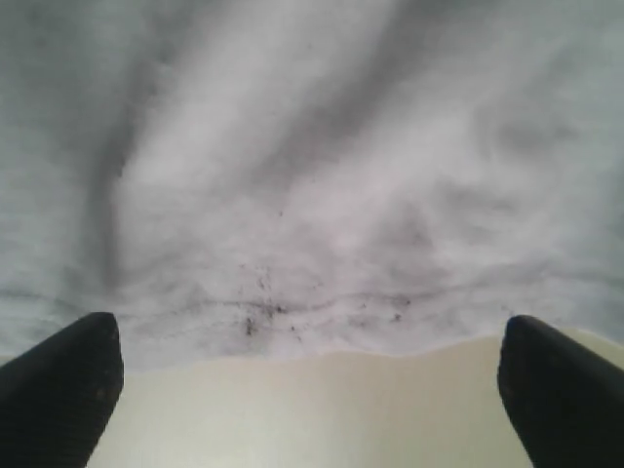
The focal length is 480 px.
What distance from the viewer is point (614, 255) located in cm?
17.0

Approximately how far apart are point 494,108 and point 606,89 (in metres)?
0.04

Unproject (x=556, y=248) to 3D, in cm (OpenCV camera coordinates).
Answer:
(8.3, 1.1, 16.3)

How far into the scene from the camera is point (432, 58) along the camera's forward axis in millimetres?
129

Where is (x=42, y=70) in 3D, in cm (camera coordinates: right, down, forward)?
(-6.2, -3.3, 11.2)

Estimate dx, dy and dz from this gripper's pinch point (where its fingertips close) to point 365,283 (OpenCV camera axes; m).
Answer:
(0.016, -0.012, 0.034)

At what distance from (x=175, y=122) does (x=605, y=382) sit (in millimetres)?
108

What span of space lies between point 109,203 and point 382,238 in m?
0.08

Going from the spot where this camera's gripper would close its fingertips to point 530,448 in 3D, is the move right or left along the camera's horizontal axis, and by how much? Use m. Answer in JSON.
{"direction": "right", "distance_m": 0.047}

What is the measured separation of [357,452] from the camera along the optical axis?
0.599ft

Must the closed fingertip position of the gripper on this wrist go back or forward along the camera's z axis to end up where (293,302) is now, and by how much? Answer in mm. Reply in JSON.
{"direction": "forward", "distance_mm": 30}

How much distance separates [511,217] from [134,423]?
139mm

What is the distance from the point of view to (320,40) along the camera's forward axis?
4.77 inches

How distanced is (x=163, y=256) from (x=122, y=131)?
3.8cm

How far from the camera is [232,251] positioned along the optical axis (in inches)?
5.61

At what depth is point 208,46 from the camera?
0.383ft

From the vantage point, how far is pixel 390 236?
149 millimetres

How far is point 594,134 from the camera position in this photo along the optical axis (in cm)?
14.9

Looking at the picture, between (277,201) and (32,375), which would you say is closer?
(32,375)

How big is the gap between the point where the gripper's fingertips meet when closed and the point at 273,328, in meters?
0.03

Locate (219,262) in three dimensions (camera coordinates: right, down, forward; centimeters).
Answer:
(-2.7, 1.4, 14.3)

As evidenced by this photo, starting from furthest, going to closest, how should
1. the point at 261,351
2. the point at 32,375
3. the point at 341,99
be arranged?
the point at 261,351, the point at 341,99, the point at 32,375

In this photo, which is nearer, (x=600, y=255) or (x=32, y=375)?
(x=32, y=375)

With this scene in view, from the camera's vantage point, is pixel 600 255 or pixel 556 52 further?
pixel 600 255

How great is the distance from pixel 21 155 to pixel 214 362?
8.2 cm

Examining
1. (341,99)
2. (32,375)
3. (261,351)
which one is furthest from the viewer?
(261,351)

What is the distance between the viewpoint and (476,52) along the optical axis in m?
0.13
